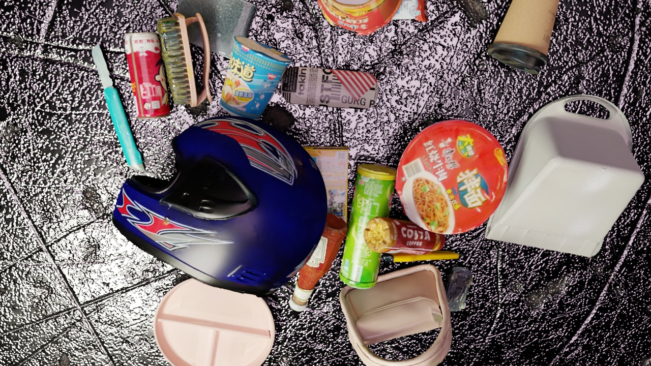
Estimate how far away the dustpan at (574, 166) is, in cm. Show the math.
Edge pixels: (605, 99), (549, 250)
True size ≈ 29.1 cm
Size in the image = √((605 - 549)² + (250 - 99)²) = 161 px
Focal length ≈ 470 px
Depth = focal length × true size / size in the image = 470 × 29.1 / 161 = 85.0 cm
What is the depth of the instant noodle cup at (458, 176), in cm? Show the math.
Edge pixels: (451, 120), (451, 234)
True size ≈ 19.5 cm
Size in the image = 234 - 120 = 114 px
Depth = focal length × true size / size in the image = 470 × 19.5 / 114 = 80.4 cm
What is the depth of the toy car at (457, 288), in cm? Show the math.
Edge pixels: (463, 267), (452, 311)
True size ≈ 8.7 cm
Size in the image = √((463 - 452)² + (311 - 267)²) = 45 px
Depth = focal length × true size / size in the image = 470 × 8.7 / 45 = 90.9 cm
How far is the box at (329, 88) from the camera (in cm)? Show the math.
Edge pixels: (281, 84), (378, 91)
True size ≈ 16.0 cm
Size in the image = √((378 - 281)² + (91 - 84)²) = 97 px
Depth = focal length × true size / size in the image = 470 × 16.0 / 97 = 77.5 cm
